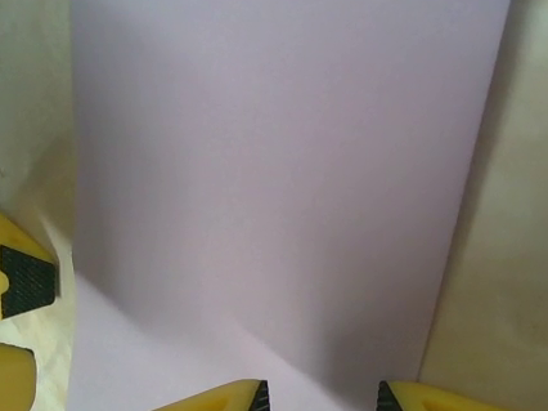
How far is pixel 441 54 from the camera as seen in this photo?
2.89 inches

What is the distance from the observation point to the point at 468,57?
0.071 meters

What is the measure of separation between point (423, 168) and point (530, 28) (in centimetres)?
2.5

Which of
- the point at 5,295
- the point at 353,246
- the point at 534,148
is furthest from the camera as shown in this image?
the point at 5,295

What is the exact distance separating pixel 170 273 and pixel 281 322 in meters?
0.034

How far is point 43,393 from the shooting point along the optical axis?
18.1 cm

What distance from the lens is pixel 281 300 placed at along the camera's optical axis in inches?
4.05

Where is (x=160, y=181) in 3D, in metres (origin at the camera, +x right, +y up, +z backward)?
(-0.026, 0.006, -0.120)

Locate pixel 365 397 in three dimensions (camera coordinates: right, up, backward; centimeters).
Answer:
(1.7, -3.6, -9.3)

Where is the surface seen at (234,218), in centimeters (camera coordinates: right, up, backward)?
(-0.8, -0.3, -10.7)

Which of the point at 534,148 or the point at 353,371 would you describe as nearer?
the point at 534,148

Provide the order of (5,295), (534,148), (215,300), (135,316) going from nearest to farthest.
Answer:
(534,148)
(215,300)
(135,316)
(5,295)

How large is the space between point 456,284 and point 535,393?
20 millimetres

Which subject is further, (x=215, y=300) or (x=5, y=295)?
(x=5, y=295)

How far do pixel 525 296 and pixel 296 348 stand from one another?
0.156ft

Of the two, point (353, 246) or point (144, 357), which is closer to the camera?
point (353, 246)

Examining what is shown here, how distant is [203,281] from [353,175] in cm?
4.8

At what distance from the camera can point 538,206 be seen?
6.8cm

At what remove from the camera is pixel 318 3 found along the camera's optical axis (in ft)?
0.280

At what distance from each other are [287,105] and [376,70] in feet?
0.062

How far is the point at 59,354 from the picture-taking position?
168mm

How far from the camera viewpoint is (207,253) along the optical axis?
11.4 cm

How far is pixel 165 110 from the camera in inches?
4.52
